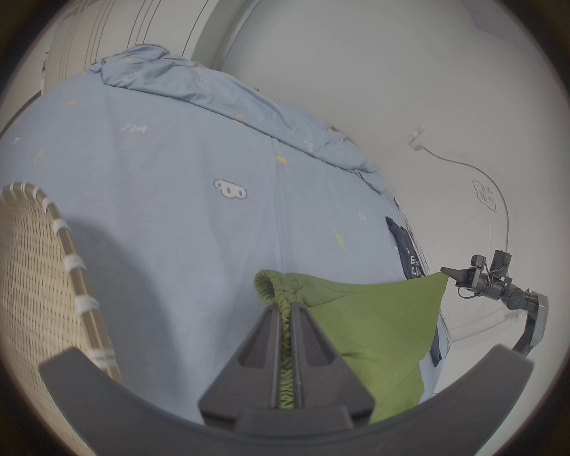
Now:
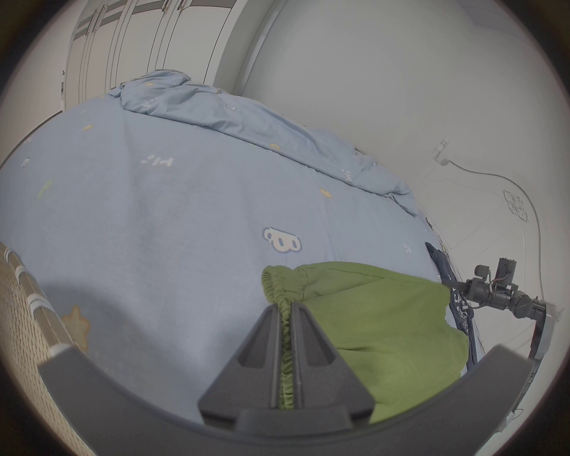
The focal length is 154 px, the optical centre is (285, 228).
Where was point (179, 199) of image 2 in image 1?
[150, 157]
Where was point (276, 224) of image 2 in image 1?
[227, 177]
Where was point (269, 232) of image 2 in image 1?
[219, 183]
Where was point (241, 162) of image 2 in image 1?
[206, 130]
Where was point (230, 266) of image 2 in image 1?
[184, 203]
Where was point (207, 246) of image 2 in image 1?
[168, 189]
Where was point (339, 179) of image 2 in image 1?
[301, 150]
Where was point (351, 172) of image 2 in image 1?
[315, 144]
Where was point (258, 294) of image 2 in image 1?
[203, 224]
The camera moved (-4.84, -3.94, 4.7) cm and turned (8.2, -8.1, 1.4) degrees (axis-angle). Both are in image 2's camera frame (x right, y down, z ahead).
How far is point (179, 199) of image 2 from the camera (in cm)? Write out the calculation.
In image 1: (150, 157)
Lens distortion: too large to triangulate
Depth by eye ≈ 15.9 cm
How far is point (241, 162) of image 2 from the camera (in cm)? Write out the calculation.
In image 1: (206, 130)
Lens distortion: too large to triangulate
Depth by eye ≈ 26.7 cm
